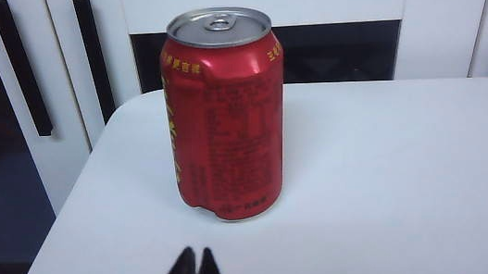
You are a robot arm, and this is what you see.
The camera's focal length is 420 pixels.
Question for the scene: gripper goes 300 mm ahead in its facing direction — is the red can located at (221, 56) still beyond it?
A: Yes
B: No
B
